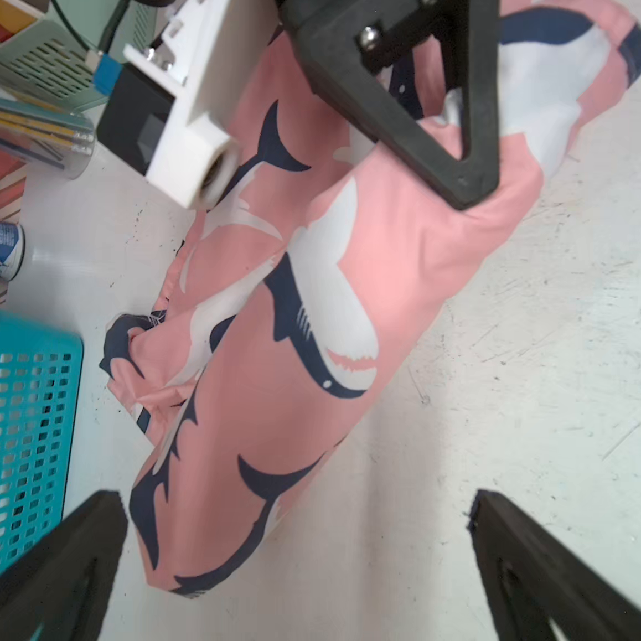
Q: Operator question: is the slack navy hem at (123,339) to the gripper's left in this view? (Y/N)
A: Y
Q: Give the along-axis distance from the fingertip plane to the slack navy hem at (123,339). Report lengths in cm. Just the number.
A: 17.5
